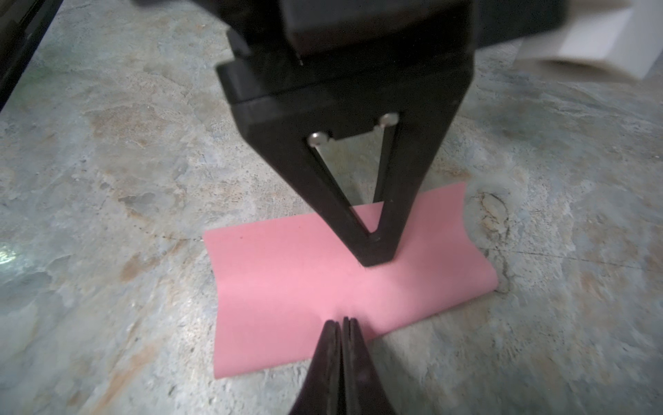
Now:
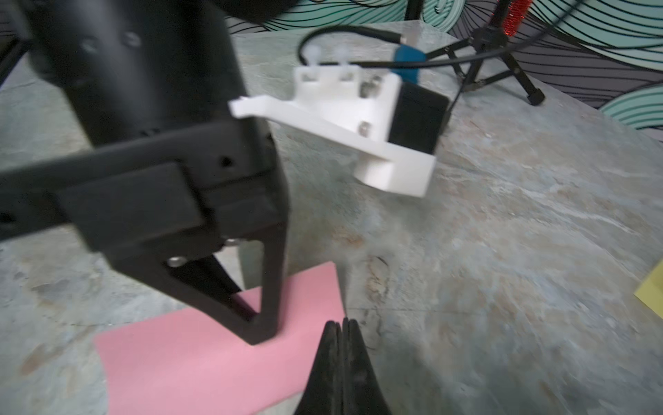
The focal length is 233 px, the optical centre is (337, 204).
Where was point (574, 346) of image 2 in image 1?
out of view
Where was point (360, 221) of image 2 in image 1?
[463, 153]
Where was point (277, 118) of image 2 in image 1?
out of view
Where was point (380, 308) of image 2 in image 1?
[503, 249]
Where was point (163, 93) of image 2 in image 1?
moved
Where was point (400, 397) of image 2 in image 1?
[543, 348]
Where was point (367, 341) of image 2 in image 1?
[493, 283]
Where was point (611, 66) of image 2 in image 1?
out of view
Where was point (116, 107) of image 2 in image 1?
moved
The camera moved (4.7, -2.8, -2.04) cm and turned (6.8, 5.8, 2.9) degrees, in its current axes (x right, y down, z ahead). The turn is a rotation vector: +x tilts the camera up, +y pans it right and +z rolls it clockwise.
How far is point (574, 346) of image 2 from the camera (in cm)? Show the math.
In image 1: out of view, so can't triangulate
Depth by eye ≈ 13.8 cm
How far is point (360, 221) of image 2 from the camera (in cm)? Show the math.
In image 1: (463, 153)
Lens distortion: small
With the camera's turn undone = (463, 153) rotated by (-6.8, -5.8, -2.9) degrees = (430, 178)
Shift in x = 430 - 360 = 70 px
Pixels from centre = 430 - 337 = 93 px
Depth = (focal length * move right - pixels from centre * move ahead) / shift = (233 * 4.7 - 93 * (-2.04)) / 70 = (1095.1 - (-189.72)) / 70 = 1284.82 / 70 = 18.4 cm
